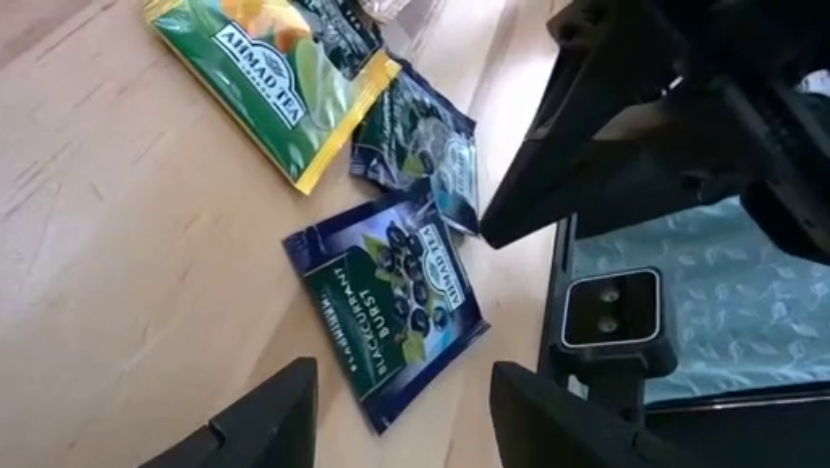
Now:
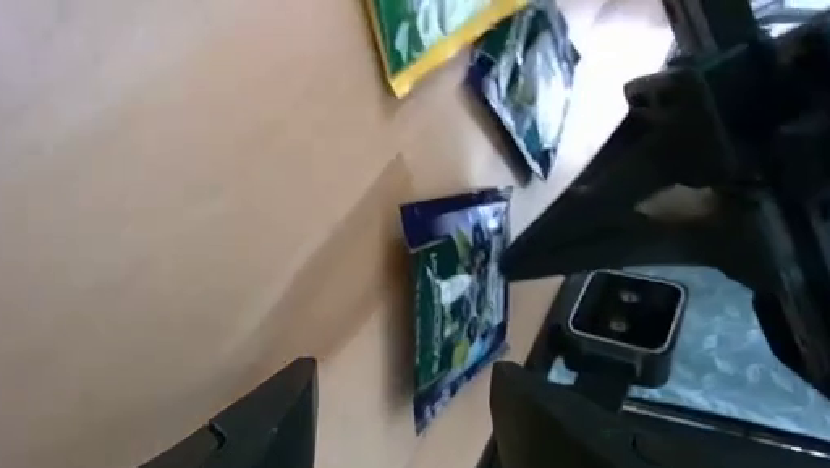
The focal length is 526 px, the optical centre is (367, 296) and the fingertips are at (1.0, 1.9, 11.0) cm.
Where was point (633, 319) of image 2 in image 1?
[620, 316]
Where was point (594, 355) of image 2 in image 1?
[596, 362]
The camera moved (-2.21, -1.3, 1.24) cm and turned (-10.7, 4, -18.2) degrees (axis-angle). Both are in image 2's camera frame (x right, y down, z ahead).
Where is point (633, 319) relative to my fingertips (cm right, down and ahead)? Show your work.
Same point in image 1: (620, 316)
Lens distortion: small
With the camera's turn undone = (620, 316) rotated by (10.7, -4, 18.2) degrees = (573, 290)
Shift in x = 573 − 633 = -60 px
Pixels from centre = 573 − 367 = 206 px
Depth = (focal length × move right − pixels from centre × move ahead) ÷ shift = (526 × (-2.21) − 206 × 1.24) ÷ (-60) = (-1162.46 − 255.44) ÷ (-60) = -1417.9 ÷ (-60) = 23.6 cm
Right of the camera = (x − centre x) × depth ÷ focal length = (633 − 367) × 23.6 ÷ 526 = 11.9 cm
Down from the camera = (y − centre y) × depth ÷ focal length = (319 − 296) × 23.6 ÷ 526 = 1.0 cm
From the fingertips = (right, down, depth) − fingertips = (11.9, 1.0, 23.6) − (1.0, 1.9, 11.0) = (10.9, -0.9, 12.6) cm
Between the fingers? no
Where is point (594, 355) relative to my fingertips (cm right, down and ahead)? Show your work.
Same point in image 1: (596, 362)
Lens distortion: small
With the camera's turn undone = (596, 362) rotated by (10.7, -4, 18.2) degrees = (535, 324)
Shift in x = 535 − 594 = -59 px
Pixels from centre = 535 − 367 = 168 px
Depth = (focal length × move right − pixels from centre × move ahead) ÷ shift = (526 × (-2.21) − 168 × 1.24) ÷ (-59) = (-1162.46 − 208.32) ÷ (-59) = -1370.78 ÷ (-59) = 23.2 cm
Right of the camera = (x − centre x) × depth ÷ focal length = (594 − 367) × 23.2 ÷ 526 = 10.0 cm
Down from the camera = (y − centre y) × depth ÷ focal length = (355 − 296) × 23.2 ÷ 526 = 2.6 cm
From the fingertips = (right, down, depth) − fingertips = (10.0, 2.6, 23.2) − (1.0, 1.9, 11.0) = (9.0, 0.7, 12.2) cm
Between the fingers? no
